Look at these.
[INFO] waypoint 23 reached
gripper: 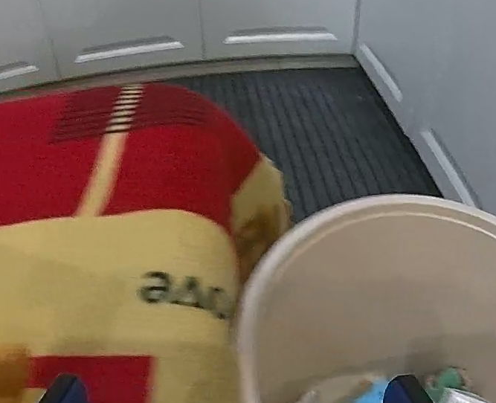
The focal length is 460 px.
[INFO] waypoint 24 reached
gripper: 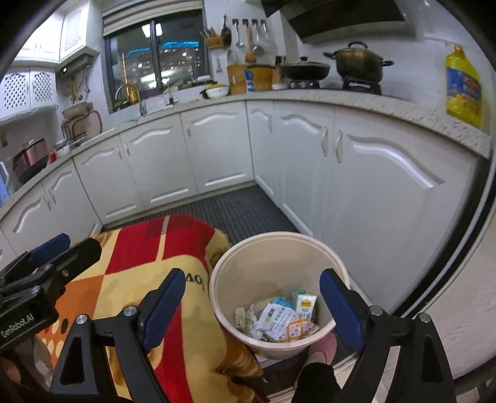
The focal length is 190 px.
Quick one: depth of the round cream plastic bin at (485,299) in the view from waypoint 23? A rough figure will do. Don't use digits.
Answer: Thirty-five centimetres.
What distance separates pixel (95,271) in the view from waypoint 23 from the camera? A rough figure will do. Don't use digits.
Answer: Twenty-one centimetres.
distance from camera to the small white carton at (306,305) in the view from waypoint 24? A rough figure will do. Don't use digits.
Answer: Forty-three centimetres.
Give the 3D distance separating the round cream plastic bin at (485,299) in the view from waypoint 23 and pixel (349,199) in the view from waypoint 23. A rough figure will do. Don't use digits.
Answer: Sixty-four centimetres.
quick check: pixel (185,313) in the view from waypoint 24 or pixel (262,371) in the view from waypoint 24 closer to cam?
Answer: Pixel (185,313) in the view from waypoint 24.
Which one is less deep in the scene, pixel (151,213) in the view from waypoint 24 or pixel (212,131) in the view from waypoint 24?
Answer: Pixel (212,131) in the view from waypoint 24.
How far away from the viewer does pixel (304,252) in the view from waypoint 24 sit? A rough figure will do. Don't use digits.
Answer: Forty-three centimetres.
